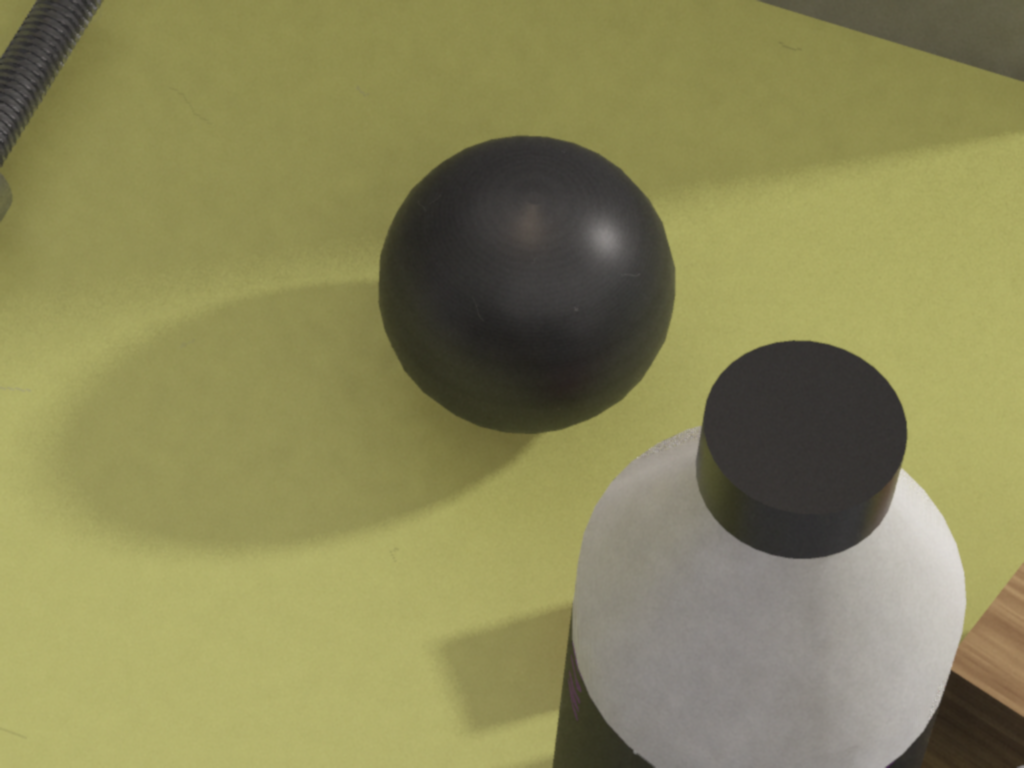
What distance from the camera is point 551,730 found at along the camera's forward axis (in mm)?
675

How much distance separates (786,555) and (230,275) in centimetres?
22.0

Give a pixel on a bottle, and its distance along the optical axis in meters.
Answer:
(765, 584), 0.541 meters

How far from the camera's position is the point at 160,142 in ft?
2.44

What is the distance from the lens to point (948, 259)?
73.6 cm

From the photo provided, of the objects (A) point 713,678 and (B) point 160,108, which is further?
(B) point 160,108

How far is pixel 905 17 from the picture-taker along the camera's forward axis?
758 mm

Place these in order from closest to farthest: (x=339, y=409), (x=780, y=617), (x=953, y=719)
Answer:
(x=780, y=617), (x=953, y=719), (x=339, y=409)

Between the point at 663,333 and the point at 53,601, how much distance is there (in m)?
0.12

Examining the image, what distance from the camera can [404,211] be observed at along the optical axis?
0.69 m

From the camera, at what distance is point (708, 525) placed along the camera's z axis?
0.54m

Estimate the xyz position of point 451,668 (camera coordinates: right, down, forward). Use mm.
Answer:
(-11, 53, 681)

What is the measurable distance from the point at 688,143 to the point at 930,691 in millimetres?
212

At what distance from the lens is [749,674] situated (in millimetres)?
549

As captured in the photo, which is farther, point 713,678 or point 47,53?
point 47,53

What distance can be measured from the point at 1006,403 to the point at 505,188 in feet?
0.38

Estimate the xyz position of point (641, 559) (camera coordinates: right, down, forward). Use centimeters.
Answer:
(2.0, 2.7, 55.6)

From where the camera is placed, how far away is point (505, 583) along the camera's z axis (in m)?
0.69
